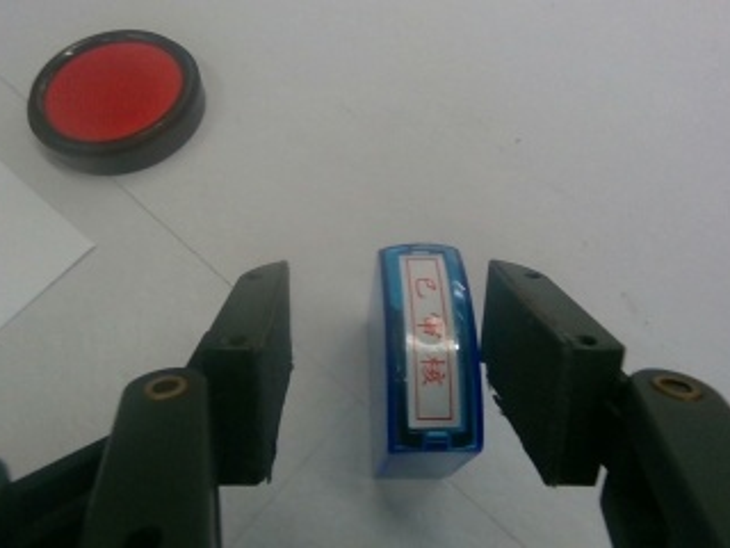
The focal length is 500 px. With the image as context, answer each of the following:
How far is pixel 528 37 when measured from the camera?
0.744 feet

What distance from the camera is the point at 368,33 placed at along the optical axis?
0.746ft

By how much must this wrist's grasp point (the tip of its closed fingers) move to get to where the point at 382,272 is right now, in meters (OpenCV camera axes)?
(0.000, -0.007, 0.001)

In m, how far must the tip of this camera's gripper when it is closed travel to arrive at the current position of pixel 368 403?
0.053

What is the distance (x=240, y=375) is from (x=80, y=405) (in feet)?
0.360

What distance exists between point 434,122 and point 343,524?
0.497 ft

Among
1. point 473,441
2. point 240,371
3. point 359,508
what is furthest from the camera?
point 359,508

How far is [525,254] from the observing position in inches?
6.98

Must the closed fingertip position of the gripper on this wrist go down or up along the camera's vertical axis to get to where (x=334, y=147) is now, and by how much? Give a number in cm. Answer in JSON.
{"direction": "up", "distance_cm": 5.7}

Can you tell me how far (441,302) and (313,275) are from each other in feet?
0.243

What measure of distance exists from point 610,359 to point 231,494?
0.113 meters

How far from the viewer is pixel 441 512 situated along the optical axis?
14.0cm

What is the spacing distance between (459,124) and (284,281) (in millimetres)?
134

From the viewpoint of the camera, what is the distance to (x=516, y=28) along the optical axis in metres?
0.229

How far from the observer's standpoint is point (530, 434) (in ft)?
0.271

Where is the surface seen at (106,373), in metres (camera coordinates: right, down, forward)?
(-0.084, 0.032, 0.156)

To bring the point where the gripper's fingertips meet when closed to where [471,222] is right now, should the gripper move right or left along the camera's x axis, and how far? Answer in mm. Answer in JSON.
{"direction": "right", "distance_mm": 35}

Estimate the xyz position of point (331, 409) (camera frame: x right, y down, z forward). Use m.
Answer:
(-0.010, 0.042, 0.152)

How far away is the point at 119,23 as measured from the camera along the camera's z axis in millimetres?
230

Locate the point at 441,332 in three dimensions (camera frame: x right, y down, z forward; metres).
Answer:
(0.016, 0.012, 0.103)

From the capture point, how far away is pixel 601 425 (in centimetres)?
7.4

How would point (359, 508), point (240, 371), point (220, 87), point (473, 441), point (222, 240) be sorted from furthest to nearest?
point (220, 87), point (222, 240), point (359, 508), point (473, 441), point (240, 371)

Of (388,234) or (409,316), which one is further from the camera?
(388,234)

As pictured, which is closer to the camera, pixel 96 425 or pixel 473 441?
pixel 473 441

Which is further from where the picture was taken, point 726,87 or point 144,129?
point 726,87

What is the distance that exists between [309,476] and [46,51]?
22.2cm

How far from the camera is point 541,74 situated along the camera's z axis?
0.217m
